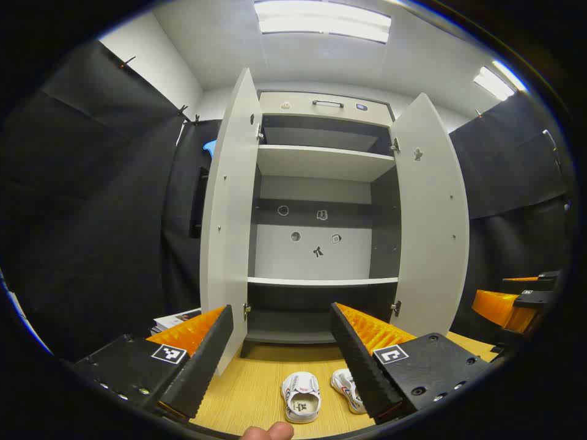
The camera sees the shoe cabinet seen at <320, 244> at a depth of 745mm.
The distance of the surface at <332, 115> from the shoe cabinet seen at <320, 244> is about 539mm.
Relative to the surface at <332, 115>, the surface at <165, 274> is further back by 251mm.
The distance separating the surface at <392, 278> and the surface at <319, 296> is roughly 307mm.
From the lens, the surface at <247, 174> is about 459mm away.
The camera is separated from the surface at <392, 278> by 491mm.
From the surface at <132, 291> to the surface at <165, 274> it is 237mm.
